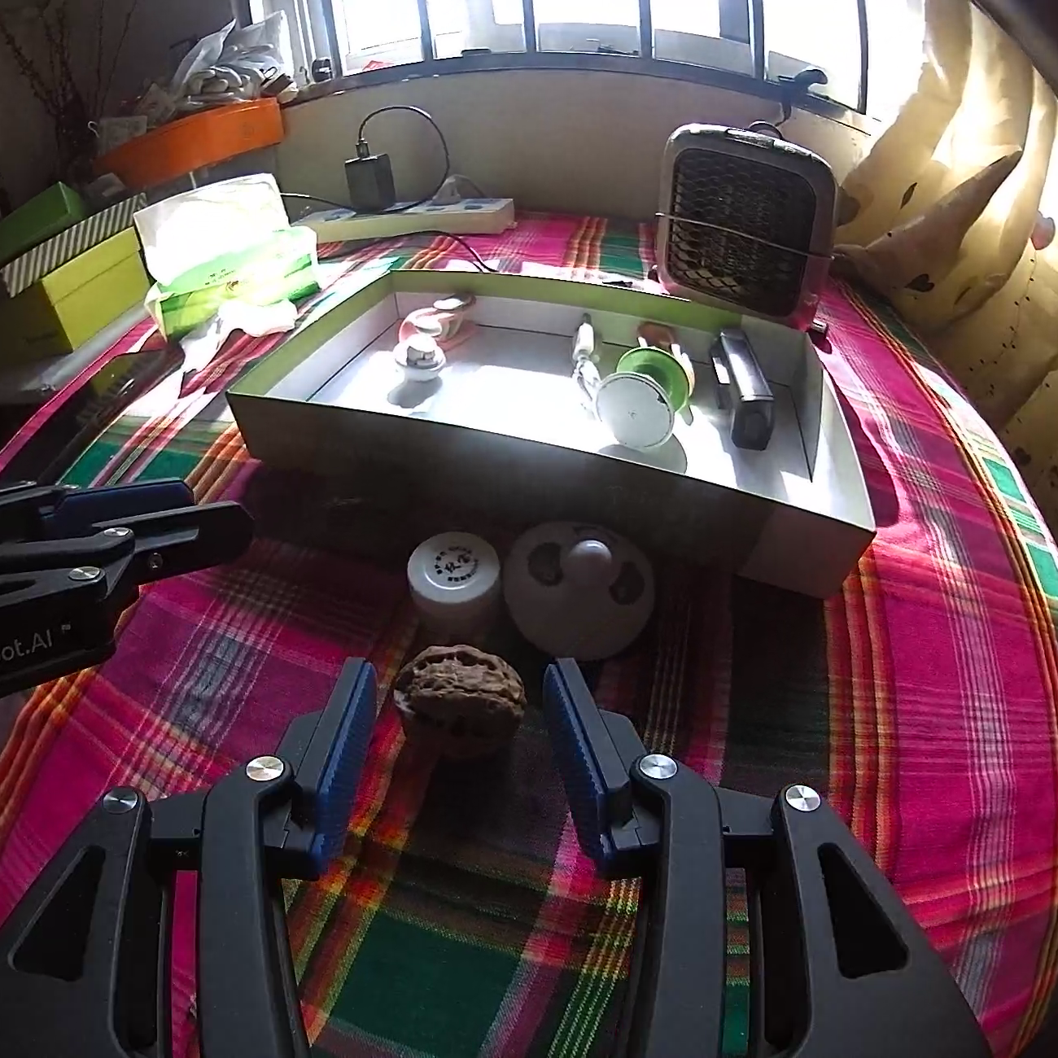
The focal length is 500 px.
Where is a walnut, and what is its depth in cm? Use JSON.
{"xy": [460, 713], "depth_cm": 10.5}
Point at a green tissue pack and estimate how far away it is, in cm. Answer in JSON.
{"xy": [232, 253], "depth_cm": 33.2}
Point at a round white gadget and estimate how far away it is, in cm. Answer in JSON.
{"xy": [579, 599], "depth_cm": 13.4}
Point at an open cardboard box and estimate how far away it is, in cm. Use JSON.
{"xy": [500, 456], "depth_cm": 15.3}
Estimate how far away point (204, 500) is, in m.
0.20
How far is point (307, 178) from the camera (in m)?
0.58
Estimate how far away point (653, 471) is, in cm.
13.4
